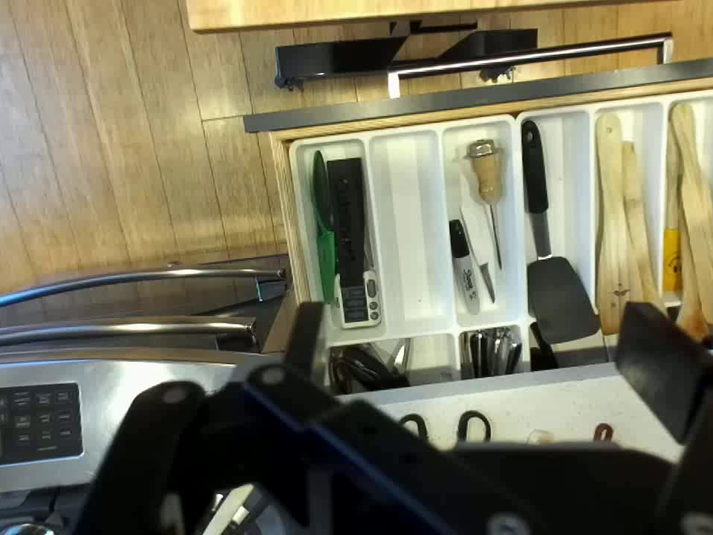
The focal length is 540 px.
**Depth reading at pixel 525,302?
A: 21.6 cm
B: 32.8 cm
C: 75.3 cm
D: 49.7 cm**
C

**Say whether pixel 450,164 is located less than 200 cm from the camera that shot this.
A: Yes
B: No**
A

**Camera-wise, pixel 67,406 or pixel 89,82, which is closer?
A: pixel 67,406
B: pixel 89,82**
A

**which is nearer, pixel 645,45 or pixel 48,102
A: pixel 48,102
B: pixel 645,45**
B

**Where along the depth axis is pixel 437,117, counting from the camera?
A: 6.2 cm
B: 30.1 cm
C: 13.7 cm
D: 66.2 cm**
D

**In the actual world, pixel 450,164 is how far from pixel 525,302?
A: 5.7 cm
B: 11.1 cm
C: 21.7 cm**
C

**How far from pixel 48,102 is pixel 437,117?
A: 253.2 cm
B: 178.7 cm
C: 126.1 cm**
C

